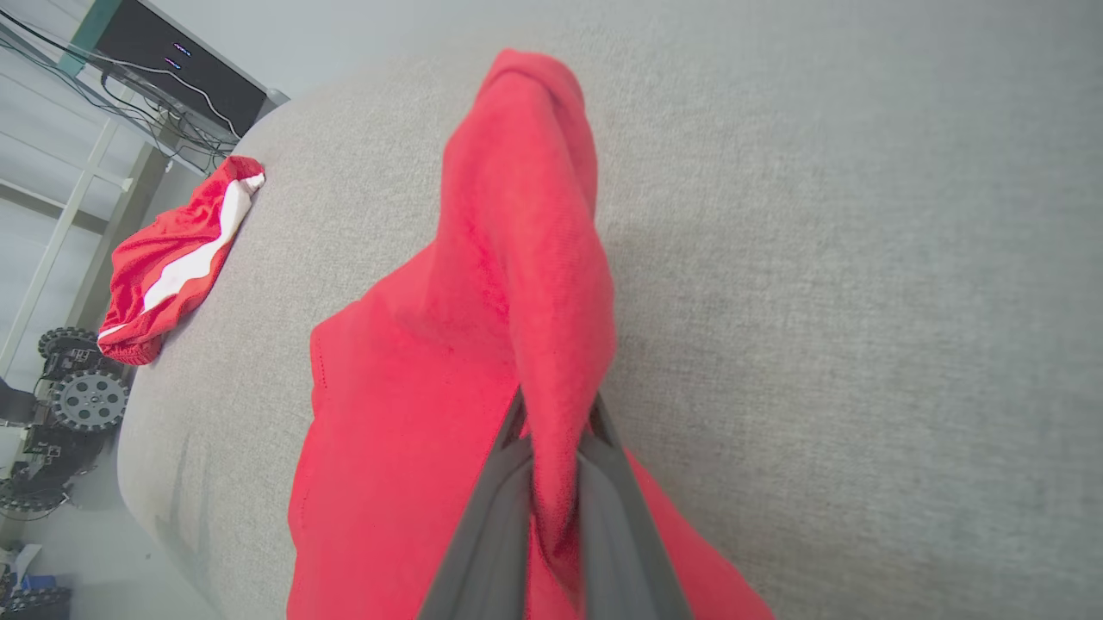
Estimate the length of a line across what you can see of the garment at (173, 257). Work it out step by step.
Real span ~ 23.4 cm
Edges: (99, 346), (255, 160)
Apparent span = sqrt((255 - 99)**2 + (346 - 160)**2) = 243 px
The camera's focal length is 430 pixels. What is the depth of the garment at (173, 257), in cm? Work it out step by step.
Distance from the camera = focal length * real span / apparent span = 430 * 23.4 / 243 = 41.4 cm
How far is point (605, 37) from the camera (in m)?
0.247
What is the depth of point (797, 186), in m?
0.158
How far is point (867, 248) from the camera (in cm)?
14.0
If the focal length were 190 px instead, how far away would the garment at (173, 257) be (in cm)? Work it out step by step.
Distance from the camera = focal length * real span / apparent span = 190 * 23.4 / 243 = 18.3 cm
